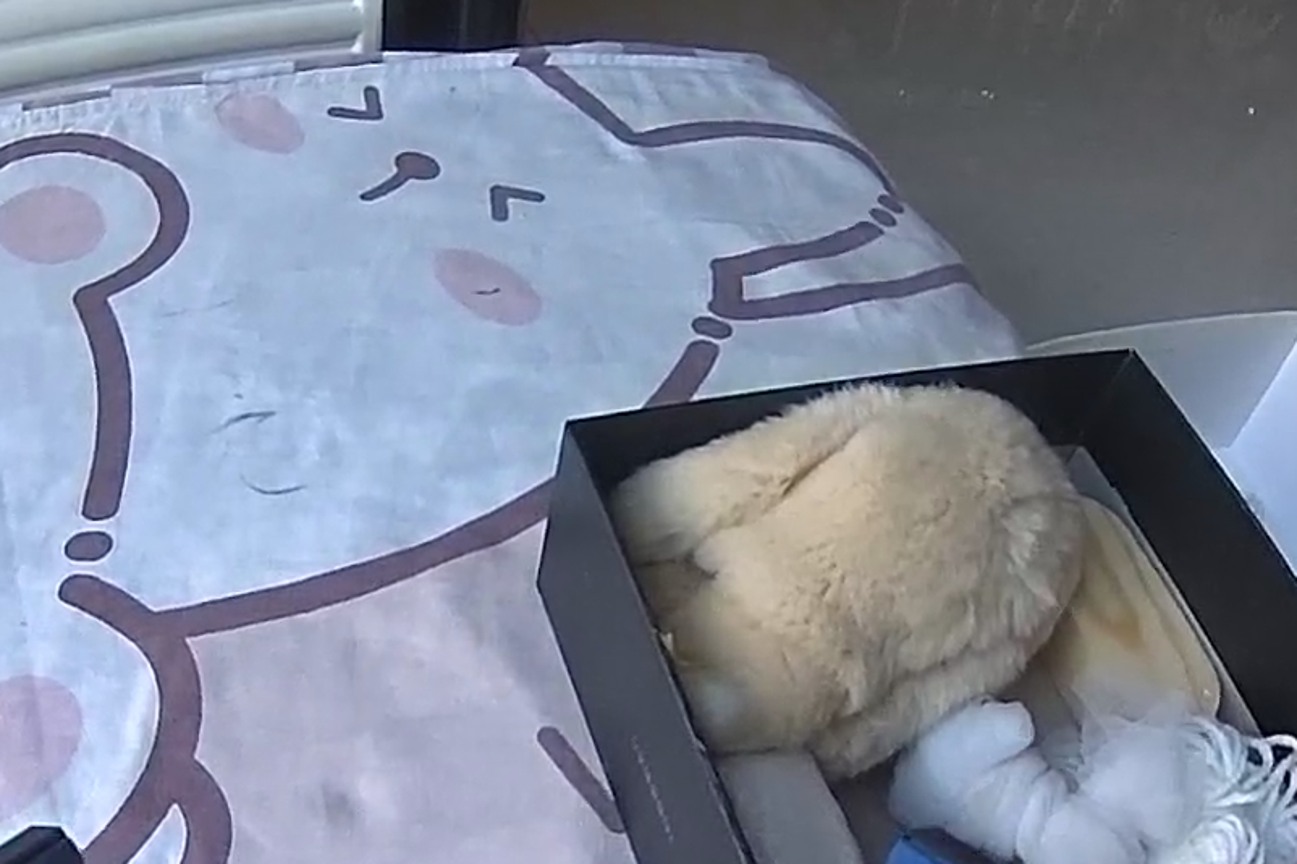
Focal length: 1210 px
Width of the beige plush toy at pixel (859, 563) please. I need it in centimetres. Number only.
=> 8.9
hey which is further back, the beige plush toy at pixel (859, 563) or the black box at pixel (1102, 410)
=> black box
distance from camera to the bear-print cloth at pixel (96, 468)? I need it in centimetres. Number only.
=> 37.3
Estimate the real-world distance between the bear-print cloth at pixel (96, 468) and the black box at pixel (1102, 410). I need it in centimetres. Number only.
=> 33.1
